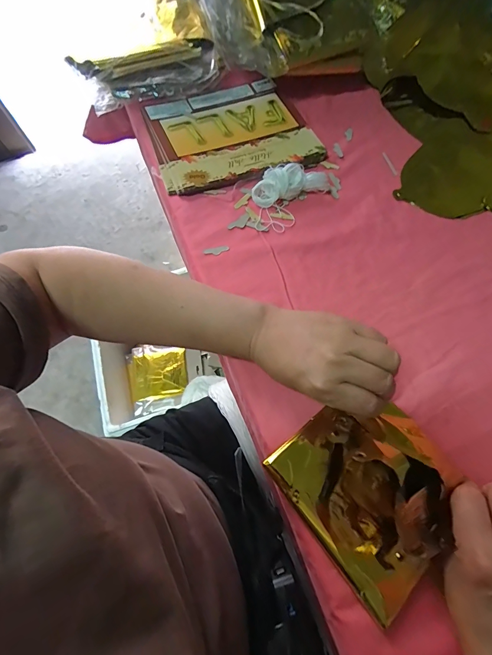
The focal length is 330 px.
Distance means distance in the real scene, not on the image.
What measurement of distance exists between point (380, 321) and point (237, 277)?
15.4 centimetres

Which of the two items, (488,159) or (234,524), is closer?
(234,524)

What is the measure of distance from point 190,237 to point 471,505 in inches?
13.19

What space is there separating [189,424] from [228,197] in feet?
0.988

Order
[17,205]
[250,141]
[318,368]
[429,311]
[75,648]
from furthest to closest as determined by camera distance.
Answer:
[17,205], [250,141], [429,311], [318,368], [75,648]

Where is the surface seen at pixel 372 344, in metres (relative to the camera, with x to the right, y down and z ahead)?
(0.093, 0.012, 0.242)

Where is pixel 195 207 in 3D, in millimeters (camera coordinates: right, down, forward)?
(-59, -139, 382)

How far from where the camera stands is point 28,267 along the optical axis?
0.267 metres

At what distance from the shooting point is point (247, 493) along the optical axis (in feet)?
1.183

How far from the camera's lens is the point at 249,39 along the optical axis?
418 millimetres

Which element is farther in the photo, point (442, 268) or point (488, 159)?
point (488, 159)

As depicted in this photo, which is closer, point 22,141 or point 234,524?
point 234,524

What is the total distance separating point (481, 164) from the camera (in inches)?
16.50

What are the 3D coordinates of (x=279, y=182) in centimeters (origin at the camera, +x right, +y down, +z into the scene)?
(3.9, -16.8, 38.1)

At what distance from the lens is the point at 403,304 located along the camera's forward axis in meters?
0.345

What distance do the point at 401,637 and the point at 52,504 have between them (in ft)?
0.800

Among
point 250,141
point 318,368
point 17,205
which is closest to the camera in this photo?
point 318,368

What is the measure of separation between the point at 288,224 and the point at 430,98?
0.302m

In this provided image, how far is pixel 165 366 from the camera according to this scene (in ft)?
3.043

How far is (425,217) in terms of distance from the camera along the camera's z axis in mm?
393

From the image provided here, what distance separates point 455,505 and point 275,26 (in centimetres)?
56.7

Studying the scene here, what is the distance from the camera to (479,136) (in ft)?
1.428

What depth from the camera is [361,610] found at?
0.229m
